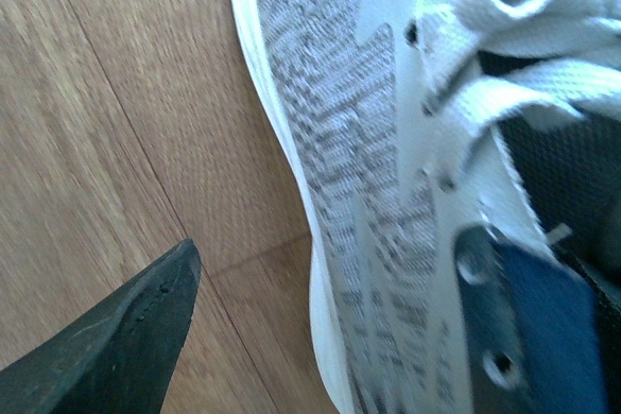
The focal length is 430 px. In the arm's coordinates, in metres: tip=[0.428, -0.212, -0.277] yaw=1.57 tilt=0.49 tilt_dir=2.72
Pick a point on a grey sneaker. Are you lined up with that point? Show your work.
Grey sneaker: at (341, 149)
Going straight down, the gripper lands at: (367, 253)
Offset right in the picture ≈ -0.007 m
Offset up in the picture ≈ 0.025 m
Picture right, in the arm's axes = (cos(yaw), sin(yaw)) = (cos(1.57), sin(1.57)) = (0.001, 1.000)
Picture up, in the arm's axes = (-sin(yaw), cos(yaw)) = (-1.000, 0.001)
Move = offset right × picture right + offset up × picture up = -0.007 × (0.001, 1.000) + 0.025 × (-1.000, 0.001) = (-0.025, -0.007) m
Goal = tip + move = (0.428, -0.212) + (-0.025, -0.007) = (0.403, -0.219) m
Distance to move = √((-0.025)² + (-0.007)²) = 0.026 m
Lined up (within 0.02 m)? 0.026 ≥ 0.02, so no
